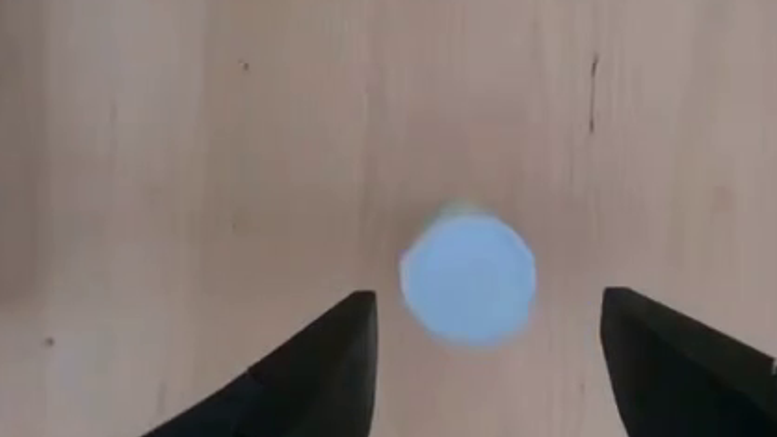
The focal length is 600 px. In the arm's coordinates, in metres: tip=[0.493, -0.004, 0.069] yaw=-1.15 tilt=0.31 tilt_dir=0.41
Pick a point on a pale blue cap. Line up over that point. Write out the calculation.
Pale blue cap: at (469, 276)
Spot straight below the gripper: (492, 303)
Offset right in the picture ≈ -0.005 m
Offset up in the picture ≈ 0.006 m
Picture right, in the arm's axes = (cos(yaw), sin(yaw)) = (cos(-1.15), sin(-1.15)) = (0.408, -0.913)
Picture up, in the arm's axes = (-sin(yaw), cos(yaw)) = (0.913, 0.408)
Move = offset right * picture right + offset up * picture up = -0.005 * (0.408, -0.913) + 0.006 * (0.913, 0.408) = (0.003, 0.007) m
Target = tip + move = (0.493, -0.004) + (0.003, 0.007) = (0.496, 0.003) m
Distance to move = sqrt(0.003^2 + 0.007^2) = 0.008 m
Already lined up (within 0.02 m)? 0.008 < 0.02, so yes
